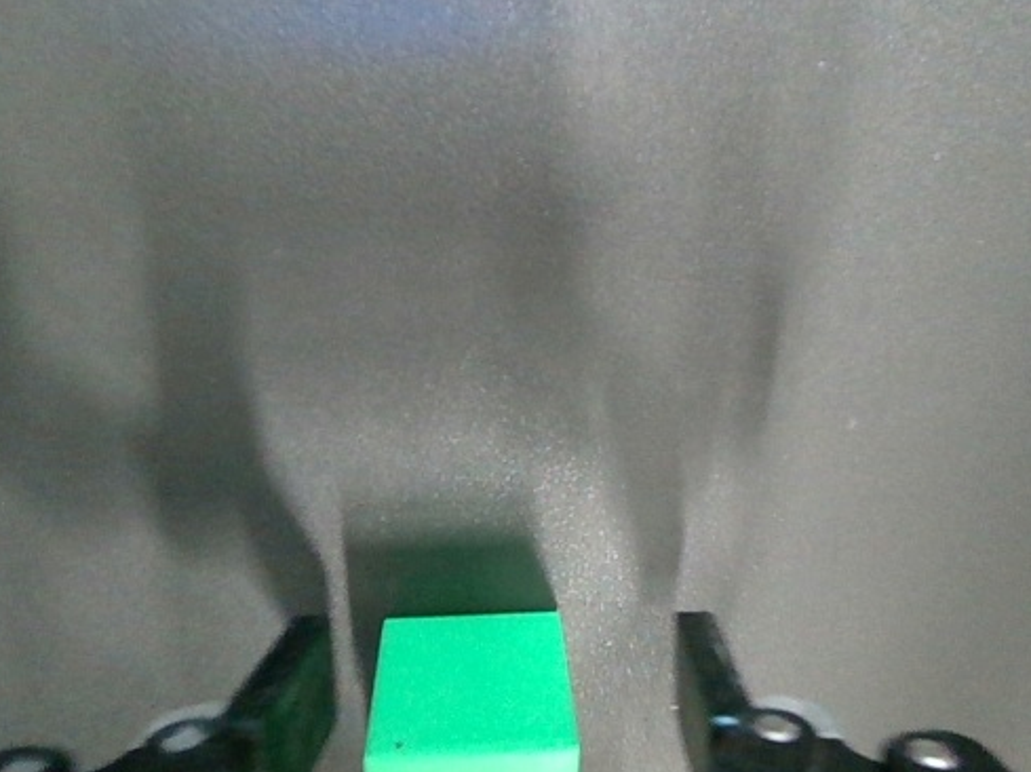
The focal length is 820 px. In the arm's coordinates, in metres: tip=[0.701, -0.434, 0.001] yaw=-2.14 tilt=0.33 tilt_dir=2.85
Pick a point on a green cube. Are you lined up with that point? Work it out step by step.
Green cube: at (471, 735)
Going straight down, the gripper lands at: (505, 685)
Offset right in the image ≈ -0.005 m
Offset up in the image ≈ 0.018 m (measured parallel to the ground, though from here the point appears below the landing spot)
Image right, in the arm's axes = (cos(yaw), sin(yaw)) = (cos(-2.14), sin(-2.14)) = (-0.539, -0.842)
Image up, in the arm's axes = (-sin(yaw), cos(yaw)) = (0.842, -0.539)
Move = offset right × image right + offset up × image up = -0.005 × (-0.539, -0.842) + 0.018 × (0.842, -0.539) = (0.018, -0.005) m
New position = tip + move = (0.701, -0.434) + (0.018, -0.005) = (0.719, -0.439) m
Distance to move = √(0.018² + (-0.005)²) = 0.019 m
Lined up (within 0.02 m)? 0.019 < 0.02, so yes
